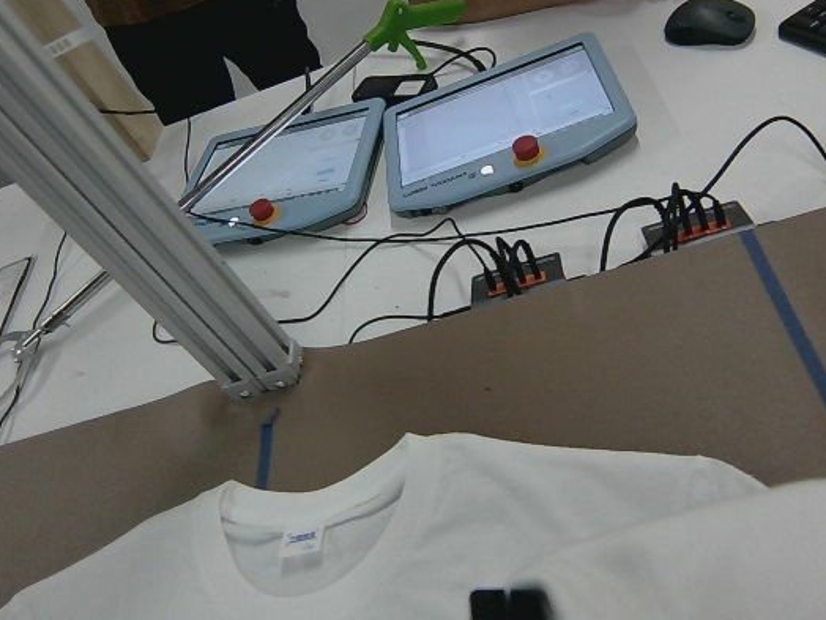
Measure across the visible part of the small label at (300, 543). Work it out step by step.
Actual size ≈ 2.9 cm
Opposite edges: (281, 545), (321, 541)
Size in pixels = √((321 - 281)² + (545 - 541)²) = 40 px
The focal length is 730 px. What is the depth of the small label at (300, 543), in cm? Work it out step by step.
Distance from the camera = focal length × actual size / size in pixels = 730 × 2.9 / 40 = 52.9 cm
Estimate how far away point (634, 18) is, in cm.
98.0
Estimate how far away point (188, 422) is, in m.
0.624
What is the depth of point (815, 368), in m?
0.462
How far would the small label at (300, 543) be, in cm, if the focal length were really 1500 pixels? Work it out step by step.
Distance from the camera = focal length × actual size / size in pixels = 1500 × 2.9 / 40 = 108.8 cm
